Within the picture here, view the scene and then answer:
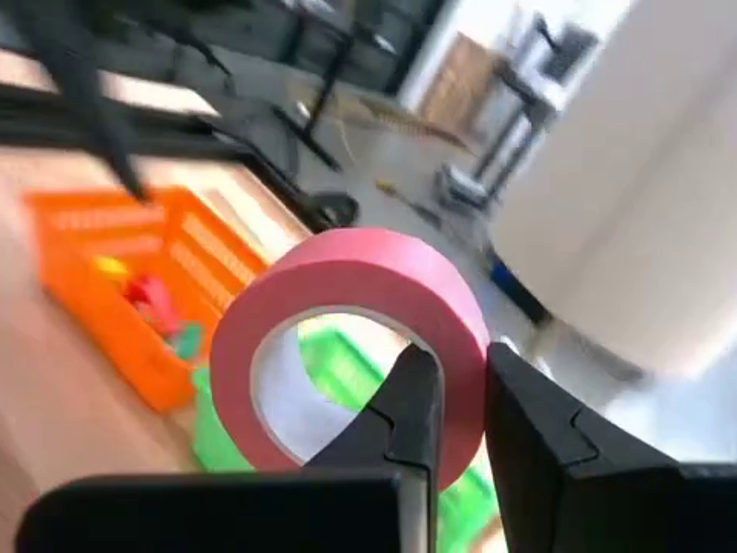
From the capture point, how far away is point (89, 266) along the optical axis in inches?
11.61

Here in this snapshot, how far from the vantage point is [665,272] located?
0.686 feet

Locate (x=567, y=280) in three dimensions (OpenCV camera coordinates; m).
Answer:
(0.096, 0.002, 0.230)

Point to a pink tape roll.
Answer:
[347, 346]

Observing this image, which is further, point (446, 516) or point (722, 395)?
point (722, 395)

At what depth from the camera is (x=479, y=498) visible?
0.284 meters

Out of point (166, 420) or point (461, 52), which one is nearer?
point (166, 420)

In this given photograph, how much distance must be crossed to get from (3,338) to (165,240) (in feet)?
0.417

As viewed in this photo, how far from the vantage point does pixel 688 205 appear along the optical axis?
0.195 metres

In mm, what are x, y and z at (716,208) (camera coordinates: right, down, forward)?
(145, -29, 192)

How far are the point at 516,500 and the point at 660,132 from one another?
18.3 cm

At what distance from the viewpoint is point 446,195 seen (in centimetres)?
385.0

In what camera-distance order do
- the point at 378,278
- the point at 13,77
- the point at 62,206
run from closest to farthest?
the point at 378,278
the point at 62,206
the point at 13,77

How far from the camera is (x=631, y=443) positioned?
61mm

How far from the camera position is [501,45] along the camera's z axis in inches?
175.78

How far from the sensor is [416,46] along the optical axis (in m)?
4.638

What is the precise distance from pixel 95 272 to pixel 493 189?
3875 mm

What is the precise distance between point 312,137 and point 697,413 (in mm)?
2953
